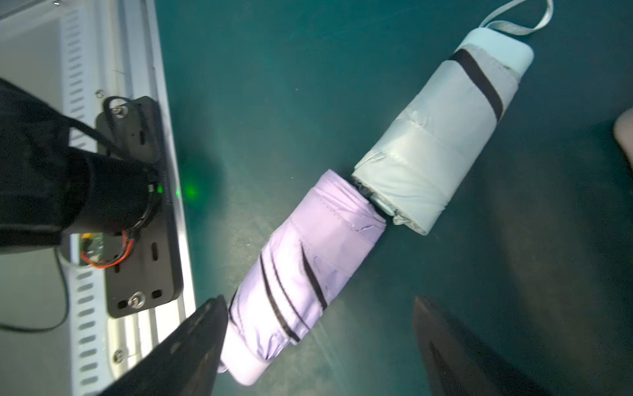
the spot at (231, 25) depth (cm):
25
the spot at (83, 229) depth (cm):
16
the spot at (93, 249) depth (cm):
21
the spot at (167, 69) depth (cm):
25
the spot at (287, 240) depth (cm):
16
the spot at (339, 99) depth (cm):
21
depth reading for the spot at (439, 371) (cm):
8
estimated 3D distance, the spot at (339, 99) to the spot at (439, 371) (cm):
20
